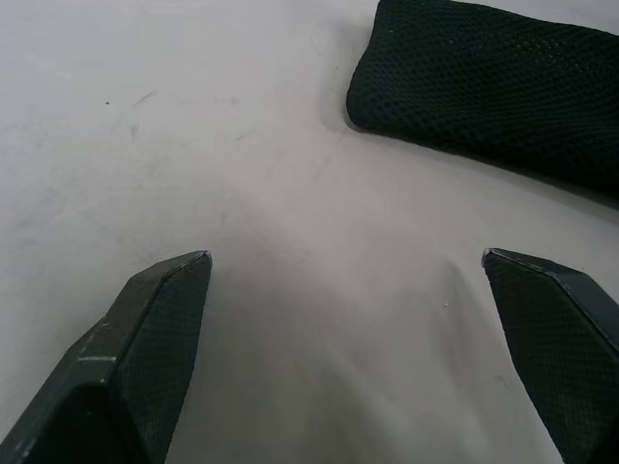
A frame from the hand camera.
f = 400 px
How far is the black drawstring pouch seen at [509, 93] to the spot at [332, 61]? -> 6.8 cm
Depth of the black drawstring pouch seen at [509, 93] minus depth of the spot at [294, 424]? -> 5.1 cm
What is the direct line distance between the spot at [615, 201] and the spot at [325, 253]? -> 10.6 cm
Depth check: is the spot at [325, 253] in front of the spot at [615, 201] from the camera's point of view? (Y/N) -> Y
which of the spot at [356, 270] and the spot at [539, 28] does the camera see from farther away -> The spot at [539, 28]
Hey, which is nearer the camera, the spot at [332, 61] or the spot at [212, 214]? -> The spot at [212, 214]
